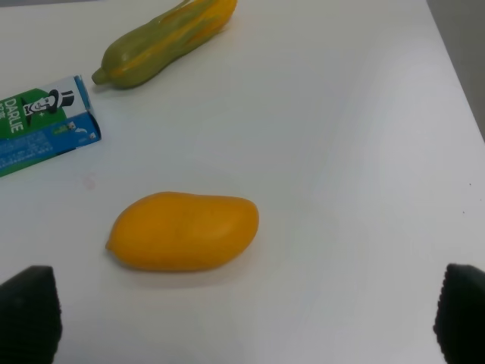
Which side of the image has the mango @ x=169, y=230 in it, right or left? Answer in JSON.
Answer:
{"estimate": "left"}
If the gripper moved a little to the left in this view, would it get closer to the mango? Answer in JSON.
Answer:
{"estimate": "yes"}
